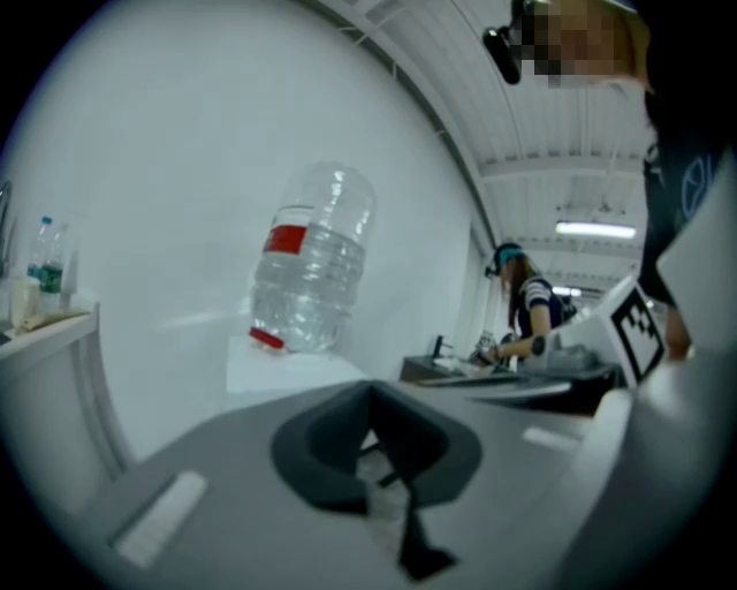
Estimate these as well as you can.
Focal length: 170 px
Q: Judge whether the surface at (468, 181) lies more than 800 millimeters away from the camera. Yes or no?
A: Yes
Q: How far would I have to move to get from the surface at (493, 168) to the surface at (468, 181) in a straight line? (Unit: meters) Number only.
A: 0.364
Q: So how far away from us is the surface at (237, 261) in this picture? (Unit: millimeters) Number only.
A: 420
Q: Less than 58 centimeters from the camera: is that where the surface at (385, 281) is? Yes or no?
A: No
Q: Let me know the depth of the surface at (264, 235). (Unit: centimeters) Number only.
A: 46.4
